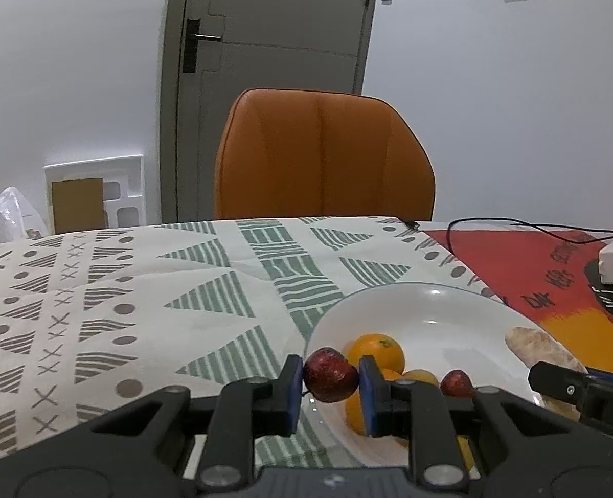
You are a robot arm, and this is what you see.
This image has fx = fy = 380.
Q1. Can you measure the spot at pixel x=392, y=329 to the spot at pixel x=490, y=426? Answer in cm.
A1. About 21.9 centimetres

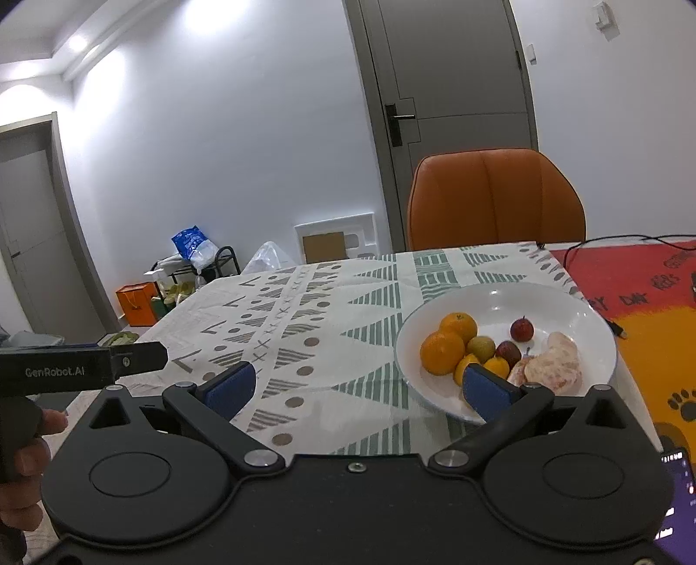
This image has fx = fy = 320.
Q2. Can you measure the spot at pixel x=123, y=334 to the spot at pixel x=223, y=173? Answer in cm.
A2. About 161.8 centimetres

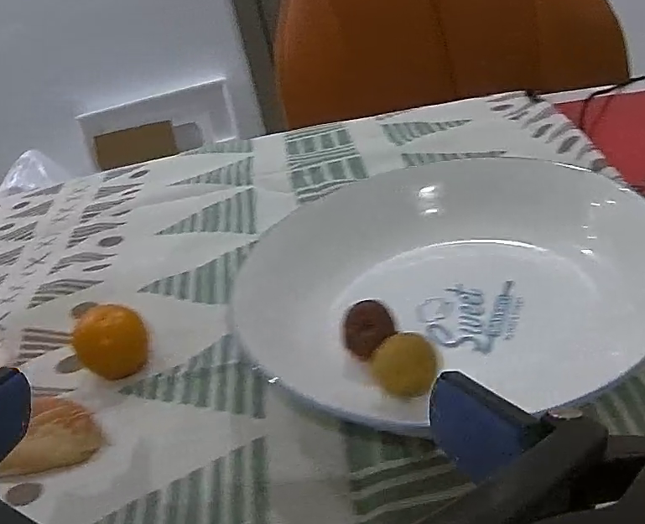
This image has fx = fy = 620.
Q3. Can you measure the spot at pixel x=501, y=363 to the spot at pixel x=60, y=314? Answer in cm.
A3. About 25.7 centimetres

